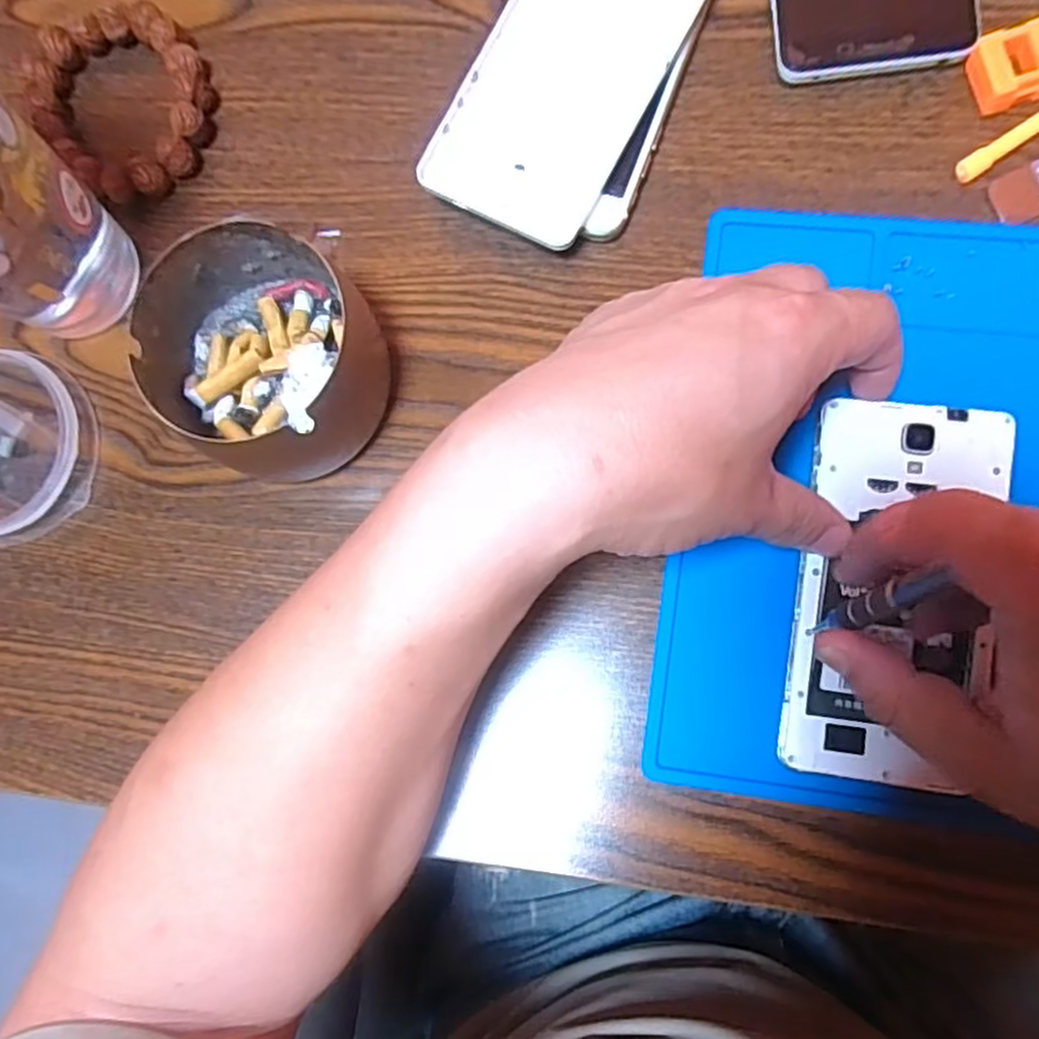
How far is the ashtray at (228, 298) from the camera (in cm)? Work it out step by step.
Endpoints: (129, 355), (391, 355)
Actual size ≈ 10.3 cm
Apparent size = 391 - 129 = 262 px
Focal length ≈ 720 px
Distance = focal length * actual size / apparent size = 720 * 10.3 / 262 = 28.3 cm
